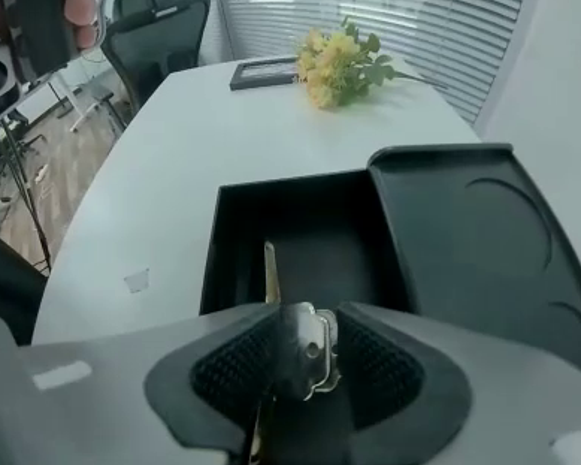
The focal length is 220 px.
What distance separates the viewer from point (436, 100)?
1.013ft

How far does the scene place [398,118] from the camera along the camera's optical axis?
293 millimetres

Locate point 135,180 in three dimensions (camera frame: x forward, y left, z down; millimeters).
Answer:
(290, 227, -67)

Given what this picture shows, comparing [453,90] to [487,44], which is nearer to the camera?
[487,44]

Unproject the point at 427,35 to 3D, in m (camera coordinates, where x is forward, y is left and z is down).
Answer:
(0.378, -0.352, -0.495)

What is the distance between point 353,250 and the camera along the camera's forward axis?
0.658 ft

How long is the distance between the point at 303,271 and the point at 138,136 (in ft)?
1.254

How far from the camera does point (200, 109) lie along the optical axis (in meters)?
0.365

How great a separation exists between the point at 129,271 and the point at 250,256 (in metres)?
0.138

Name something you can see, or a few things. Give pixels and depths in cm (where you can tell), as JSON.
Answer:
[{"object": "implement", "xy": [314, 347]}, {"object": "open black container", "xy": [326, 245], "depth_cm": 20.6}, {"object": "bench", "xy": [166, 162], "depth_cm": 30.0}]

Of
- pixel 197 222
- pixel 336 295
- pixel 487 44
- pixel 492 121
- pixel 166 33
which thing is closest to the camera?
pixel 336 295

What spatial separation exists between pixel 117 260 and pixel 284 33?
35.88 inches

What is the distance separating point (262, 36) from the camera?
735 millimetres

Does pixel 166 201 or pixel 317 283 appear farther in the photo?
pixel 166 201

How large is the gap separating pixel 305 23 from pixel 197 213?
78.0 centimetres

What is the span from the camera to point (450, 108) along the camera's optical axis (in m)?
0.296

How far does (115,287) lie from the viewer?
0.213m

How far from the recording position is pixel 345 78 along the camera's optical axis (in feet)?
0.991
